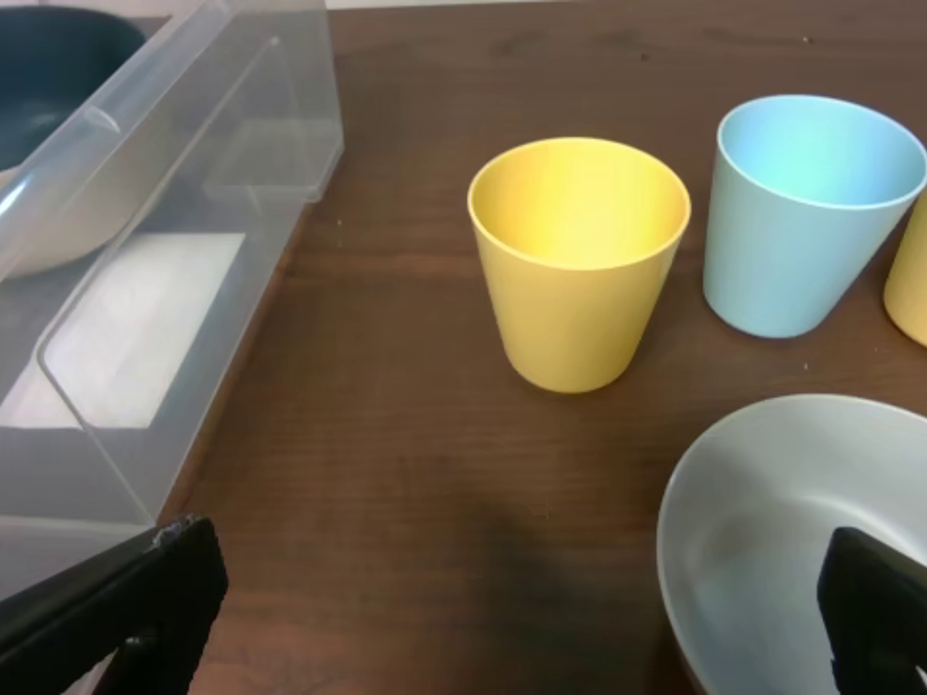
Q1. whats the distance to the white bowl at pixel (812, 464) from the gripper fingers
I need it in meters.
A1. 0.161 m

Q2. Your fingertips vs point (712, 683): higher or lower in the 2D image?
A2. higher

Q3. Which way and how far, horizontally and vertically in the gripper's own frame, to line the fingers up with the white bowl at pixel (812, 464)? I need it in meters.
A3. 0.104 m right, 0.057 m down

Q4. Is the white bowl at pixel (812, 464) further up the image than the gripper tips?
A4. yes

